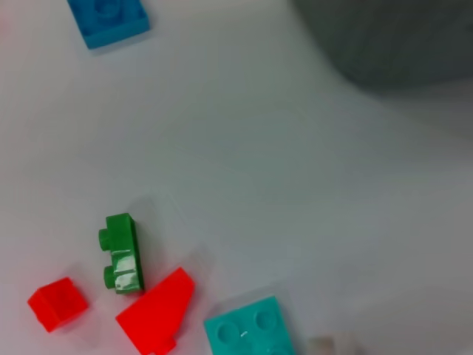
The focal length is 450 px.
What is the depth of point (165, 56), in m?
0.226
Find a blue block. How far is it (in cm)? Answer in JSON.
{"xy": [253, 329], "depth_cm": 18.2}
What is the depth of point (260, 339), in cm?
18.1
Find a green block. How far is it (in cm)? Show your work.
Pixel: (122, 276)
Opposite edges: (113, 216), (125, 293)
Span in pixels = √((125 − 113)² + (293 − 216)²) = 78 px
Physical span ≈ 3.2 cm
Depth = focal length × physical span / span in pixels = 450 × 3.2 / 78 = 18.5 cm
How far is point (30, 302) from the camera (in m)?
0.176
